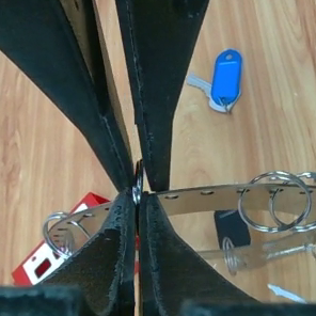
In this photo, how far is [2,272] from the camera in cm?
41.9

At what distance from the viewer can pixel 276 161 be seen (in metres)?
0.33

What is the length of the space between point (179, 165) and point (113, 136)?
0.25 meters

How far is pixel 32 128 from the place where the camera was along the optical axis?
459 millimetres

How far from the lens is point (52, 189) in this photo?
1.386 feet

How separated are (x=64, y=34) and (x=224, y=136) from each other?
0.28 meters

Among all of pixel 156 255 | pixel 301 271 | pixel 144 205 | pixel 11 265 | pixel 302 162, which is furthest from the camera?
pixel 11 265

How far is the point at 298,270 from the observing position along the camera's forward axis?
11.97 inches

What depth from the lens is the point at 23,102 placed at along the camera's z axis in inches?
18.78

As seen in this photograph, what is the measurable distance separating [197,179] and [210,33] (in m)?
0.13

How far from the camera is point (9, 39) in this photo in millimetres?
89

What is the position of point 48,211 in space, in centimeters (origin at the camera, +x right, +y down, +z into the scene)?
(-9.9, 4.9, 41.6)

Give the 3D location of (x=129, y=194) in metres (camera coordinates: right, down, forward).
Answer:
(-0.009, 0.011, 0.140)

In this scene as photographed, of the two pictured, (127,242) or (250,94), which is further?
(250,94)

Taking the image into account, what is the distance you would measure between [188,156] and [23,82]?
219 millimetres

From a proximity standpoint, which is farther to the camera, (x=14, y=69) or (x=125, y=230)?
(x=14, y=69)

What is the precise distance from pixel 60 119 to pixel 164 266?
0.37 meters

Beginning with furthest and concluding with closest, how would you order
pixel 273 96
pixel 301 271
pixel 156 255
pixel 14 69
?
pixel 14 69 > pixel 273 96 > pixel 301 271 > pixel 156 255

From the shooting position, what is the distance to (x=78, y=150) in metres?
0.42

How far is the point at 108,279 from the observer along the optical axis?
83 mm

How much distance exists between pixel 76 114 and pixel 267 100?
260 millimetres

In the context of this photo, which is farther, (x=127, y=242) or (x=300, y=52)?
(x=300, y=52)

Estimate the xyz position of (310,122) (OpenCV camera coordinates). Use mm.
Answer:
(108, -26, 331)
